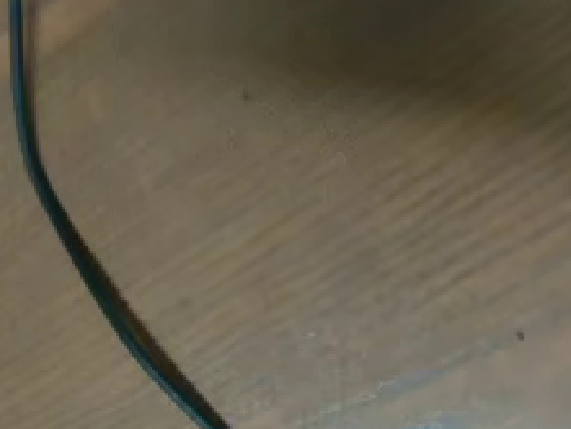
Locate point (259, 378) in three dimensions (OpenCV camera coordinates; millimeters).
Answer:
(-9, 53, 270)

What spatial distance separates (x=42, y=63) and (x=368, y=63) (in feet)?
0.384

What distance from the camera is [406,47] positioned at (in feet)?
0.883

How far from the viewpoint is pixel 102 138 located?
293 mm

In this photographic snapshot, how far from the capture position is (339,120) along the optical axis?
27.2cm

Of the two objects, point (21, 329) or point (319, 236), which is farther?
point (21, 329)

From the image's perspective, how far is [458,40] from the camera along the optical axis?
0.265 meters

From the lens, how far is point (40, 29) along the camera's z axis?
11.94 inches

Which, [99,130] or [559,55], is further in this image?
[99,130]

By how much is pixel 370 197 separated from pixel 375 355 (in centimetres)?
4.9

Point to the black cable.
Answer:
[140,350]

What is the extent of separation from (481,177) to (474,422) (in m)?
0.073

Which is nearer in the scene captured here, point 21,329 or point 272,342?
point 272,342

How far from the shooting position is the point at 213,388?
273mm

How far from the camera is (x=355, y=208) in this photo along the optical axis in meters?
0.268

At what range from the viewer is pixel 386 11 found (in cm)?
27.2

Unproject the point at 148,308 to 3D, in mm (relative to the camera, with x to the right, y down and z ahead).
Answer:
(-47, 32, 282)
